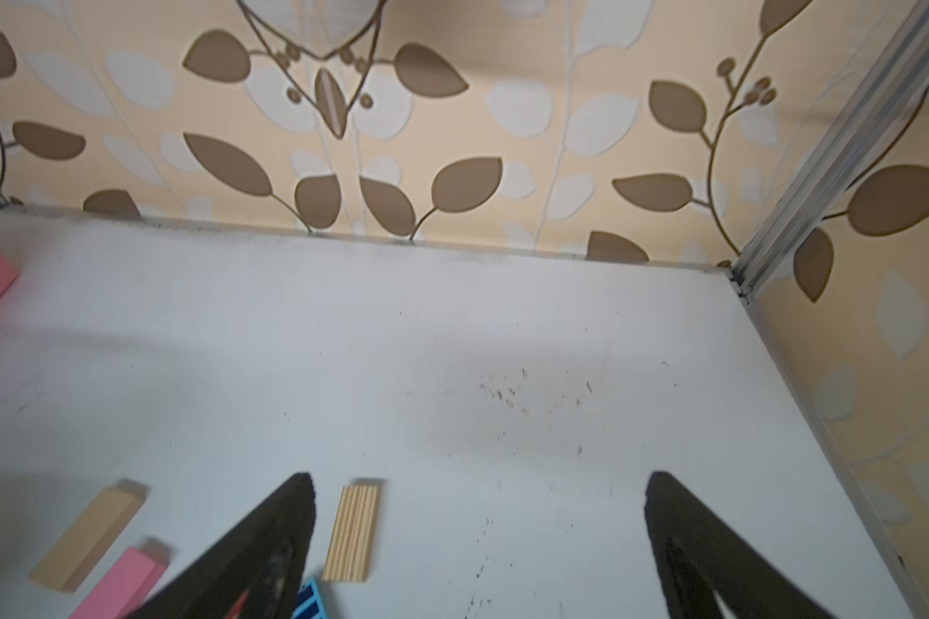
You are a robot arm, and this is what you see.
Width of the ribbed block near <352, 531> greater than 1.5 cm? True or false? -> True
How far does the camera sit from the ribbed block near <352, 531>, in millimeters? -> 291 mm
